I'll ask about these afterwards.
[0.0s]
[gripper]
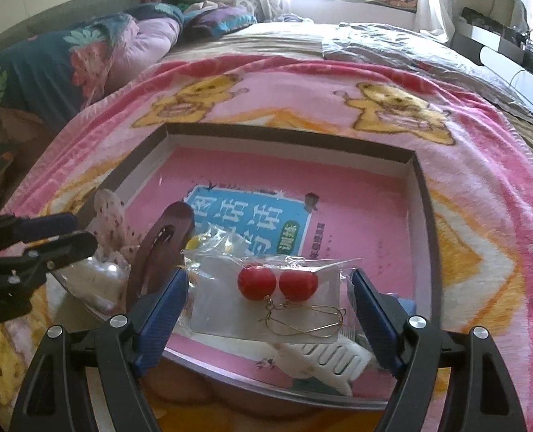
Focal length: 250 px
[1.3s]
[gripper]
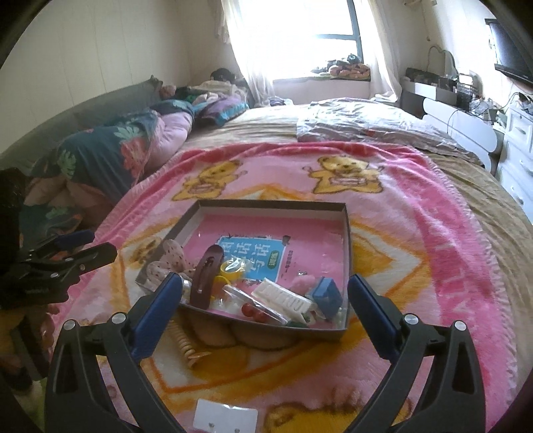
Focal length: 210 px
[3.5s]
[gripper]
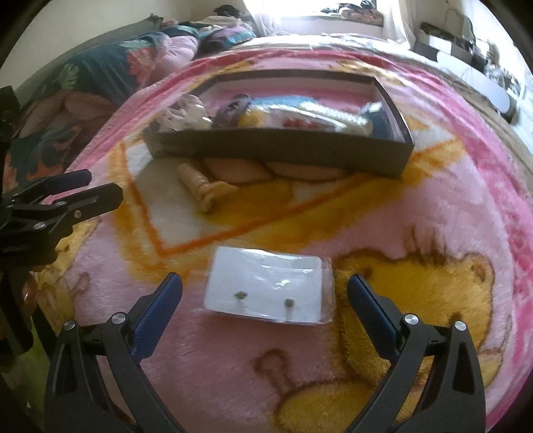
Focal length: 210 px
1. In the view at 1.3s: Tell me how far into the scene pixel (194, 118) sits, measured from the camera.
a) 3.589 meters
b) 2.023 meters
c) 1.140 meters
c)
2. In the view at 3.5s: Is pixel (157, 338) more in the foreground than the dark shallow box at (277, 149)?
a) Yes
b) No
a)
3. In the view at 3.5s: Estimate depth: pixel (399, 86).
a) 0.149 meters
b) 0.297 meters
b)
